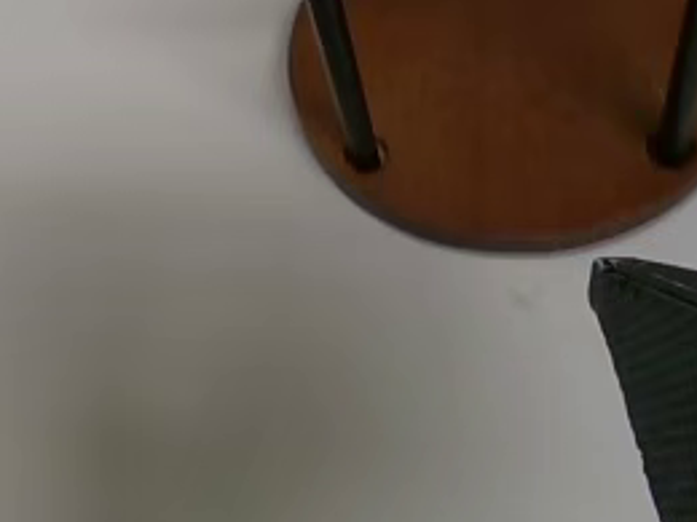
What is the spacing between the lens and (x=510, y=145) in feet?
0.766

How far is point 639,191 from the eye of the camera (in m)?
0.226

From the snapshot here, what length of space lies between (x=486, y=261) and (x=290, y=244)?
4.2 cm

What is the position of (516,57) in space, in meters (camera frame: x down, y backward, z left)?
(-0.046, -0.243, -0.037)

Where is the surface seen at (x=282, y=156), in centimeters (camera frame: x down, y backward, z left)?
(-2.4, -24.6, 1.6)

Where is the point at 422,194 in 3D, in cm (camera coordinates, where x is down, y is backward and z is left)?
(-1.4, -23.0, -1.5)

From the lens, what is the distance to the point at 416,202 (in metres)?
0.229

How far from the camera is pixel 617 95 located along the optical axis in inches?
9.32

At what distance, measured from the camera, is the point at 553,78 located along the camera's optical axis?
24.0cm

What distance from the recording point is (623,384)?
0.355ft

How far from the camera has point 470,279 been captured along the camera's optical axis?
0.229 m

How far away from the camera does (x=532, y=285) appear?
8.96 inches

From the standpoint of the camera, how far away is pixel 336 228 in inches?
9.34
